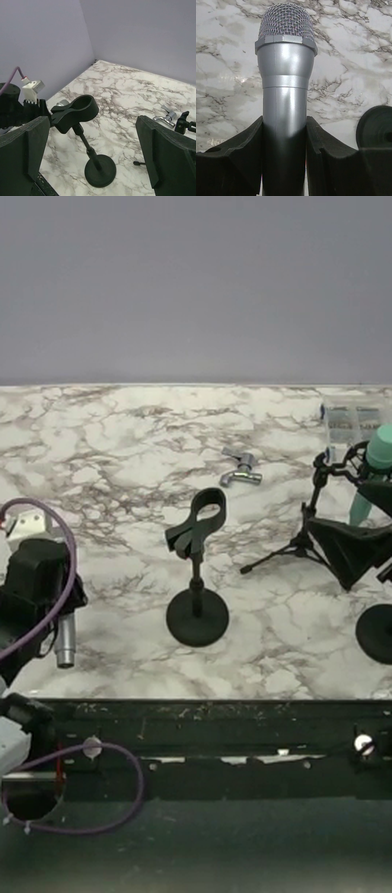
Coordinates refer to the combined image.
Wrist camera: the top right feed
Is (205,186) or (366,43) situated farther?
(366,43)

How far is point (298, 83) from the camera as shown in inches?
4.45

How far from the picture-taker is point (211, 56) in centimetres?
25.0

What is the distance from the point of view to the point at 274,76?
0.110m

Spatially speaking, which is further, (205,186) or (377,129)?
(377,129)

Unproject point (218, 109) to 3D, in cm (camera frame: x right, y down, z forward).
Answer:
(-11.8, 1.8, 25.0)

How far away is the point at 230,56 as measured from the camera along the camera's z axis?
0.839ft

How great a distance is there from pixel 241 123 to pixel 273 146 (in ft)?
0.529

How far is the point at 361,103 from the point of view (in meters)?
0.294

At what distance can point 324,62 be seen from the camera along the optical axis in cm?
28.3

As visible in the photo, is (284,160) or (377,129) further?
(377,129)

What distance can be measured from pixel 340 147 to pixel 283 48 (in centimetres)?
6.9

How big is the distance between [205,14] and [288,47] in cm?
22.2

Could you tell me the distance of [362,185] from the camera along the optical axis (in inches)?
1.36

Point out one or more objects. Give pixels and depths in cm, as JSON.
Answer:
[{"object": "microphone", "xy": [285, 81], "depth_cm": 11.0}]

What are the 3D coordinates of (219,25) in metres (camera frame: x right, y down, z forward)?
(-0.119, -0.116, 0.254)

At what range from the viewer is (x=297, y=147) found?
0.367 feet

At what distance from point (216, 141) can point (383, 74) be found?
318 millimetres
